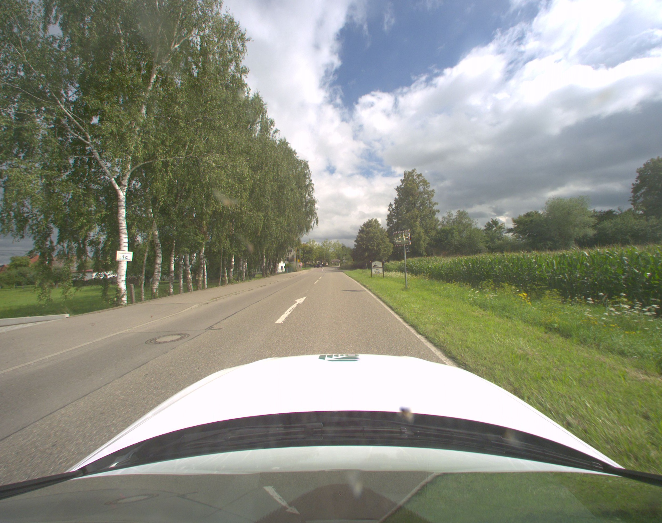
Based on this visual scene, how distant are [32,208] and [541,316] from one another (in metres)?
15.5

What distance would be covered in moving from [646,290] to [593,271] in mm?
1351

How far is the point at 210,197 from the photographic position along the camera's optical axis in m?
10.0

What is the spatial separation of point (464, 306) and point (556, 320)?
9.24 feet

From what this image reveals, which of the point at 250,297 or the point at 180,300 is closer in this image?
the point at 180,300

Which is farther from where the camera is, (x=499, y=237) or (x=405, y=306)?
(x=499, y=237)

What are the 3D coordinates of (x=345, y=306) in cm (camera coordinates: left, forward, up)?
(-33, 809, -151)

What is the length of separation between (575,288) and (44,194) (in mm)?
18941

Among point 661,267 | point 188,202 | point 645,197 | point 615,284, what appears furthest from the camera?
point 645,197

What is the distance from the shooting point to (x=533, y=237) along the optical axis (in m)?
50.5

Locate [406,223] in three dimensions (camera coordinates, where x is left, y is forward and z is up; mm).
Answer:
(-15782, 54736, 7997)

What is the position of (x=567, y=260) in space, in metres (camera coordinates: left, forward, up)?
(-8.66, 9.24, -0.01)

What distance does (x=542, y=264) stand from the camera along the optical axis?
10.2 metres

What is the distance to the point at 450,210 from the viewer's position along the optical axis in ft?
207

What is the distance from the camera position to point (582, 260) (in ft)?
29.9

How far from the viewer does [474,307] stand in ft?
25.5

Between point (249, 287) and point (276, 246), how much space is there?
1359 cm

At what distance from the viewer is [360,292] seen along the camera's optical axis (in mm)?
12169

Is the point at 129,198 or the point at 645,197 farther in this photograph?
the point at 645,197

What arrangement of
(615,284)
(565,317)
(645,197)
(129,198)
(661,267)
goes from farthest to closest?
(645,197) > (129,198) > (615,284) > (661,267) > (565,317)

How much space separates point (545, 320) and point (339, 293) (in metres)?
7.82

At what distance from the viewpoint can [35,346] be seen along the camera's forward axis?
188 inches

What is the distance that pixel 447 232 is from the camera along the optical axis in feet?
188
